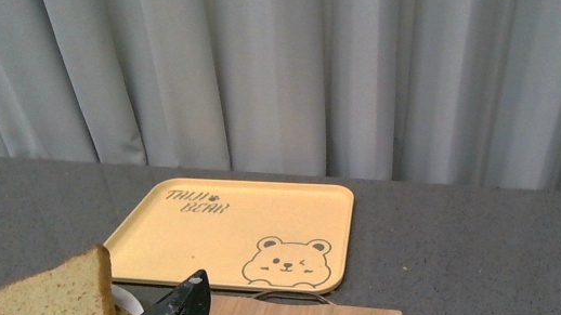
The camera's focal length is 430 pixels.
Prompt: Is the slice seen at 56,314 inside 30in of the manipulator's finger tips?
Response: Yes

